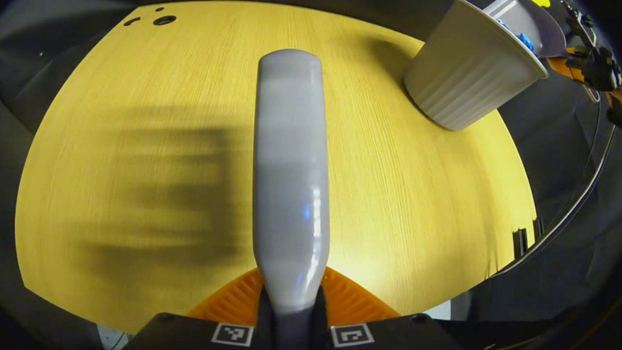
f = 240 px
Q: The surface at (x=284, y=337) and the surface at (x=354, y=30): which one is nearer to the camera?
Options: the surface at (x=354, y=30) | the surface at (x=284, y=337)
A: the surface at (x=284, y=337)
Q: camera to the surface at (x=230, y=116) distance pls
Options: 14.6cm | 7.6cm | 54.1cm | 28.1cm
A: 28.1cm
Q: The surface at (x=120, y=227) and the surface at (x=426, y=202): which one is nearer to the camera?
Options: the surface at (x=120, y=227) | the surface at (x=426, y=202)
A: the surface at (x=120, y=227)
Q: Is the separation between the surface at (x=453, y=141) and the camera under 50cm?
Options: No | Yes
A: Yes
Q: The surface at (x=230, y=230) is how far from the camera?
Options: 22.9cm | 3.7cm | 6.8cm | 12.5cm
A: 22.9cm
Q: Straight-line distance, the surface at (x=230, y=116) to the surface at (x=230, y=230)?
Options: 26.6cm | 42.7cm | 16.5cm
A: 16.5cm
Q: Measure how far the surface at (x=453, y=141) and the surface at (x=120, y=227) are from each other.
Options: 55.0cm | 107.9cm
A: 55.0cm
